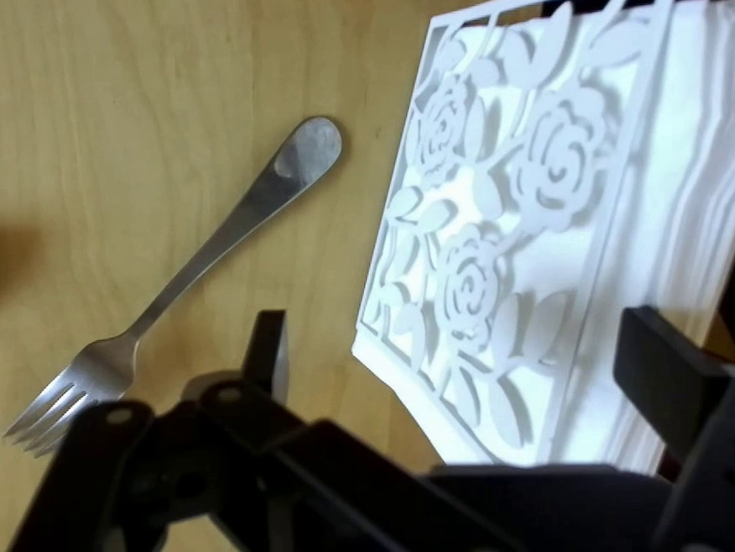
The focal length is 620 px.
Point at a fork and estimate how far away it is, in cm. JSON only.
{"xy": [91, 382], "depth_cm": 27.1}
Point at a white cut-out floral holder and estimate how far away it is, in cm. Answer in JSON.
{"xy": [602, 122], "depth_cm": 16.1}
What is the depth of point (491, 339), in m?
0.205
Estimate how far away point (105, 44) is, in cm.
25.6
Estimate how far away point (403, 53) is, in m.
0.288
